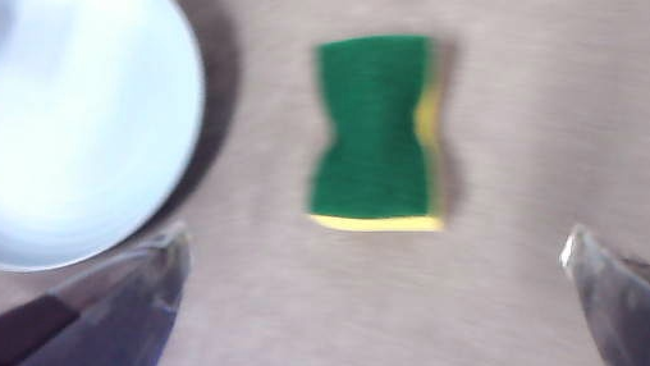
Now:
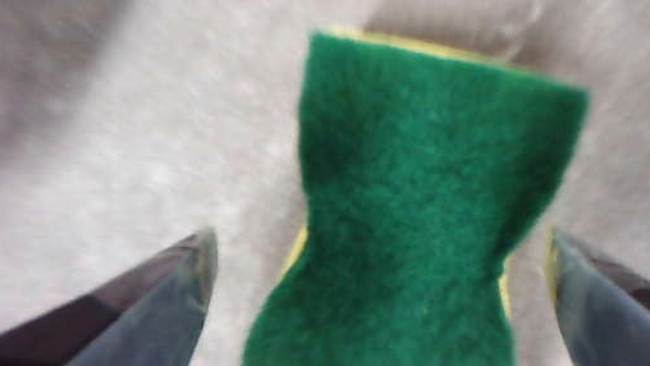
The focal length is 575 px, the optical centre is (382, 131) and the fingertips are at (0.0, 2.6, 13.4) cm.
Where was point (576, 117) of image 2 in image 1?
[424, 48]
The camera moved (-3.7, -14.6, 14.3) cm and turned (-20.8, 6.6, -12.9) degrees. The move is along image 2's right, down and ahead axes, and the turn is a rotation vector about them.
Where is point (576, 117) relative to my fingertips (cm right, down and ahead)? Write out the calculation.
In image 1: (424, 48)
Lens distortion: small
Without the rotation = (424, 48) rotated by (20.8, -6.6, 12.9) degrees = (404, -179)
Disparity in y = -179 − 117 = -296 px
Pixels from centre = -179 − 131 = -310 px
Depth = (focal length × move down − pixels from centre × move ahead) / disparity = (575 × (-14.6) − (-310) × 14.3) / (-296) = (-8395 − (-4433)) / (-296) = -3962 / (-296) = 13.4 cm
Right of the camera = (x − centre x) × depth / focal length = (576 − 382) × 13.4 / 575 = 4.5 cm
Down from the camera = (y − centre y) × depth / focal length = (117 − 131) × 13.4 / 575 = -0.3 cm
Offset = (right, down, depth) − fingertips = (4.5, -0.3, 13.4) − (0.0, 2.6, 13.4) = (4.5, -2.9, 0.0) cm
Between the fingers? no
